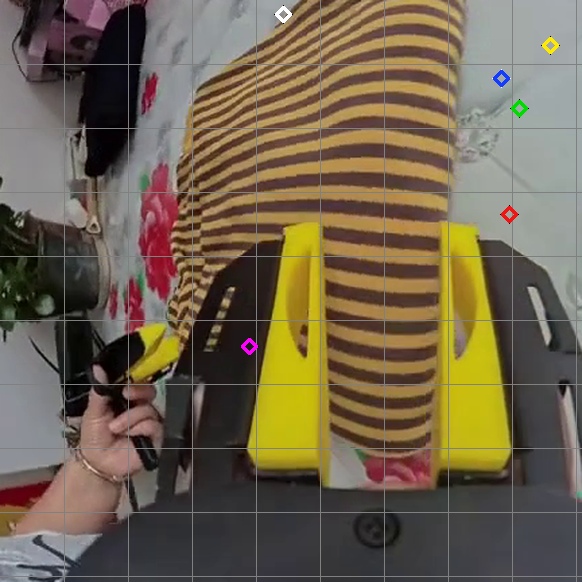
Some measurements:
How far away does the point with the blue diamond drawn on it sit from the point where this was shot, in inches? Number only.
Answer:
5.5
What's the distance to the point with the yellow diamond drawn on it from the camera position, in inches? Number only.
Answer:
4.6
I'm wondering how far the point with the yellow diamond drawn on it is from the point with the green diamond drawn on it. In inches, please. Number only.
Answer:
1.4
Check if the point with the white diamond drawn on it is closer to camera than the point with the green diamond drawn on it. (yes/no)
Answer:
no
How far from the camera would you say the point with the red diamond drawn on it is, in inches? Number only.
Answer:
5.9
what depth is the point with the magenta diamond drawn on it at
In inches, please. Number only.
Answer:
3.3
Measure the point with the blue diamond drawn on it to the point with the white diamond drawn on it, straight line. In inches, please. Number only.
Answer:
9.1
